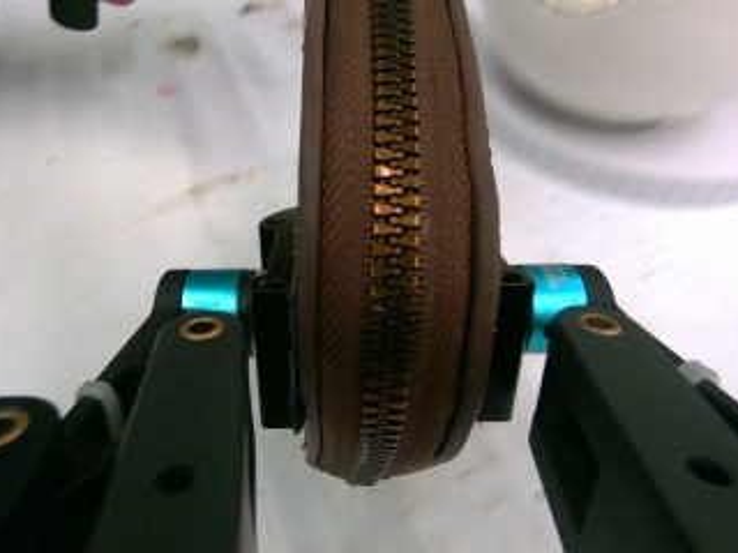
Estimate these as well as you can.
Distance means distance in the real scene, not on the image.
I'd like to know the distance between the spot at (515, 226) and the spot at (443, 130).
149 mm.
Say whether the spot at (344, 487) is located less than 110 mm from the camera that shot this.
No.
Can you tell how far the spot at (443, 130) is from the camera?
74 mm.
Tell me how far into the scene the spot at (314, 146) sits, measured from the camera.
72 mm.
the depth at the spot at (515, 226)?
214 mm.
